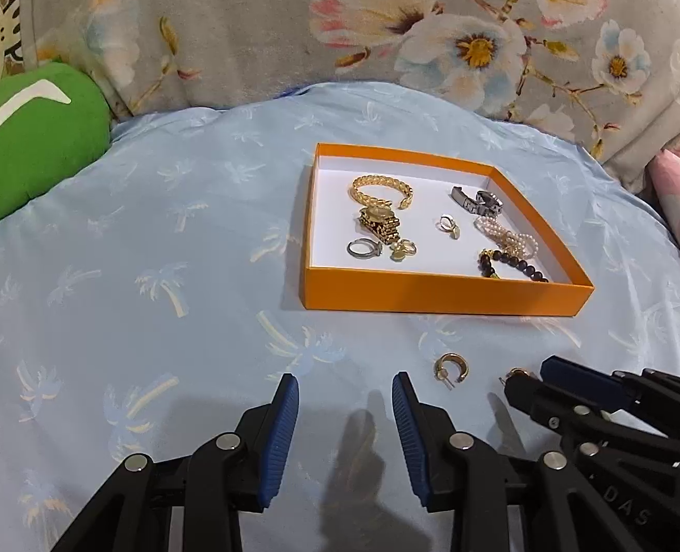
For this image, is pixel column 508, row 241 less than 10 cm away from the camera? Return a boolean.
False
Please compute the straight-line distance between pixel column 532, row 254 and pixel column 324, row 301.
18.8 cm.
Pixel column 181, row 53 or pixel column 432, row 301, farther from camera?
Pixel column 181, row 53.
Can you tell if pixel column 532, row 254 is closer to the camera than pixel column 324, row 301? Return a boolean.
False
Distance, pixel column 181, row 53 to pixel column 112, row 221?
31.8 cm.
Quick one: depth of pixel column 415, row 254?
23.3 cm.
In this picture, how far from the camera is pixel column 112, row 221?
23.8 cm.
